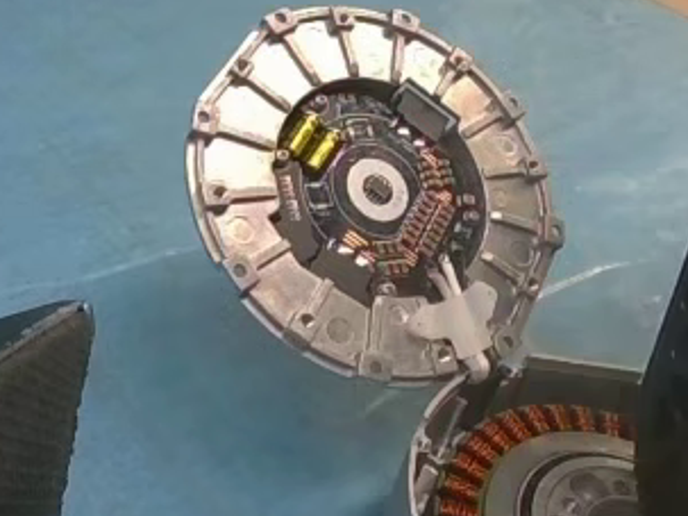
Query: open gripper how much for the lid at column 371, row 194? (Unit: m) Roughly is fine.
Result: about 0.09 m
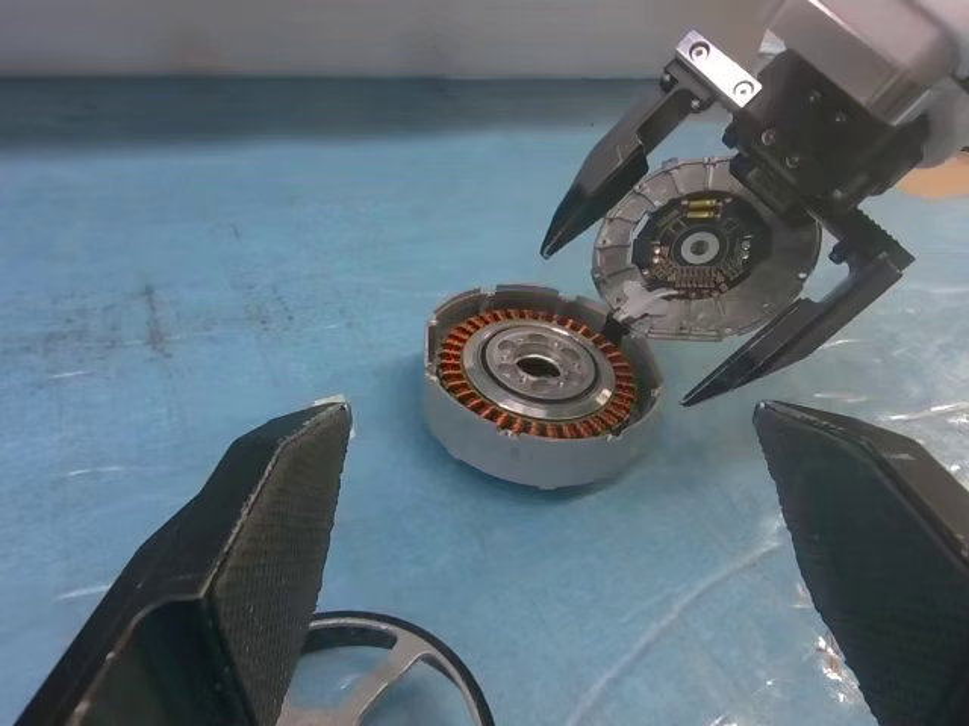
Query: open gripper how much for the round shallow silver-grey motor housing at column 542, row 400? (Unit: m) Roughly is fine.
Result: about 0.09 m
